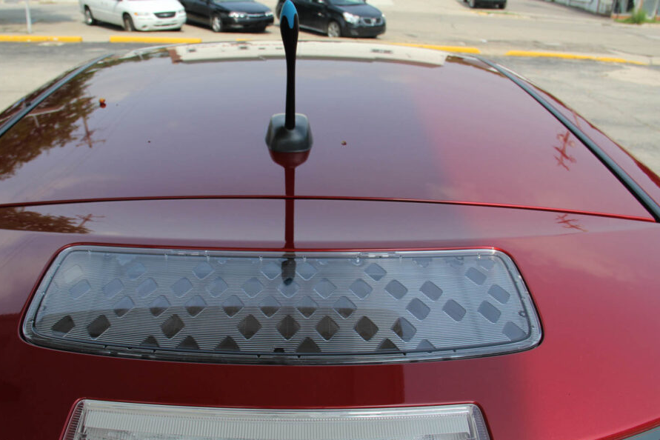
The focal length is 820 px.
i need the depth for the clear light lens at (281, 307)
Approximately 106.1 centimeters
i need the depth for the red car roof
Approximately 120.1 centimeters
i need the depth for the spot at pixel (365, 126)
Approximately 118.9 centimeters
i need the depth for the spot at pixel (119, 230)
Approximately 108.7 centimeters
